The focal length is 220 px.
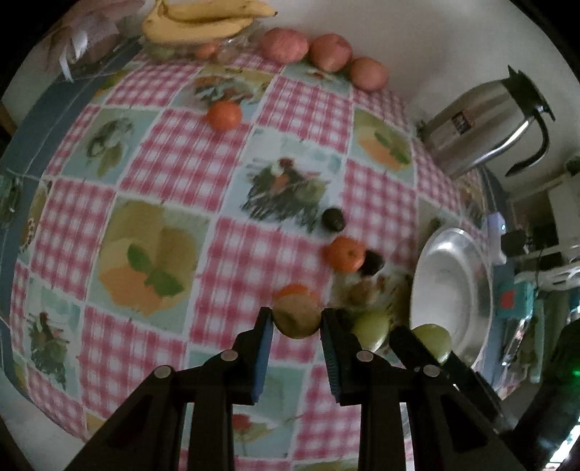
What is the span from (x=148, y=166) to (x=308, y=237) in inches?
7.51

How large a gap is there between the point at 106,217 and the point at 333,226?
0.779ft

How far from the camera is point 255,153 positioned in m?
0.224

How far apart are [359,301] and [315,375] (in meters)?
0.088

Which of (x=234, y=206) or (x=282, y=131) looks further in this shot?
(x=282, y=131)

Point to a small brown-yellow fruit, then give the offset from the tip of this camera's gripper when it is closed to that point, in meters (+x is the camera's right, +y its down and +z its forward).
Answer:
(297,316), offset (0.002, -0.003, -0.020)

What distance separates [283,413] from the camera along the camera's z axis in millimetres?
182

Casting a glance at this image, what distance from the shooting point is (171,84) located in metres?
0.207

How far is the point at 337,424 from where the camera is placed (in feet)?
0.630

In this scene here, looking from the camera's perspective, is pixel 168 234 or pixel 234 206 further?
pixel 234 206

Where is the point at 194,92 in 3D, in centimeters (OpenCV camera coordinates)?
(-13.1, -21.4, 21.4)

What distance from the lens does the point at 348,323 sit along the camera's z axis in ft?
0.658

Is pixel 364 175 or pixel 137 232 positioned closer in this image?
pixel 137 232

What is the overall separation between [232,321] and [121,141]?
24.8 cm

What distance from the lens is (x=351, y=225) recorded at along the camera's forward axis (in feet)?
0.790

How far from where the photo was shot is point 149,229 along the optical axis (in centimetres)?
18.0

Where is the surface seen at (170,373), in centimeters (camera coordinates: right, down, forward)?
(-4.4, 4.2, 6.2)

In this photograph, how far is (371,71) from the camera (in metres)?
0.260
